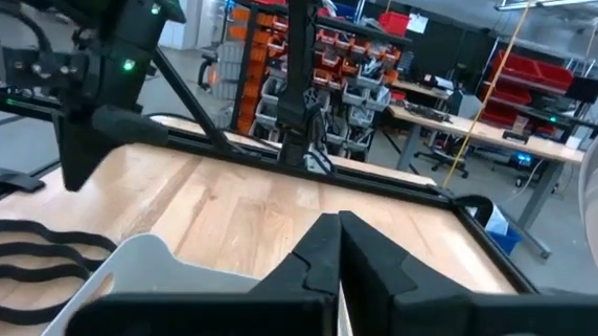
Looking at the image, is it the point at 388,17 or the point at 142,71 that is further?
the point at 388,17

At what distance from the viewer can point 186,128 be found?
0.745 metres

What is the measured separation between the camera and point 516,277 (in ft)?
1.682

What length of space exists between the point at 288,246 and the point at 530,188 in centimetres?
389.4

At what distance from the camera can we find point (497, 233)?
6.880 feet

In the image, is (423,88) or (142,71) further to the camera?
(423,88)

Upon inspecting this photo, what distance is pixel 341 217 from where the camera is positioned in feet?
0.324

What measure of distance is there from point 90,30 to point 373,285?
1.093 ft

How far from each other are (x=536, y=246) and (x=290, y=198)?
2.626m

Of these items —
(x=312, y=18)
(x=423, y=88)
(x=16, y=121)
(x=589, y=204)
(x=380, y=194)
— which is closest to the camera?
(x=589, y=204)

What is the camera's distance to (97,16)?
28.9 cm

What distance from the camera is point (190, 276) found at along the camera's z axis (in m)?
0.315

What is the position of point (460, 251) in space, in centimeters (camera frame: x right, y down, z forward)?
(27.2, 14.1, 56.6)

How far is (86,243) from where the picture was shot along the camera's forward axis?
1.248ft

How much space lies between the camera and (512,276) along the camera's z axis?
517 millimetres

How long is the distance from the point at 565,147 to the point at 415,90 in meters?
1.354

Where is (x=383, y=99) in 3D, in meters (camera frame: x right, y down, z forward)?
(0.523, -0.423, 2.095)

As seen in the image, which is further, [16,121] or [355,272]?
[16,121]

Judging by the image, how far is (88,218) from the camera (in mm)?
424

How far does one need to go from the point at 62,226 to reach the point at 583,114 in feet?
15.234

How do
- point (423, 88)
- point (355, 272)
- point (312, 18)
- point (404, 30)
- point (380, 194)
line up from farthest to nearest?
point (423, 88), point (404, 30), point (380, 194), point (312, 18), point (355, 272)

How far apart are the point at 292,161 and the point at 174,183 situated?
0.775 ft

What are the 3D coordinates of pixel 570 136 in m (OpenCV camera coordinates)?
(2.795, -0.324, 3.417)
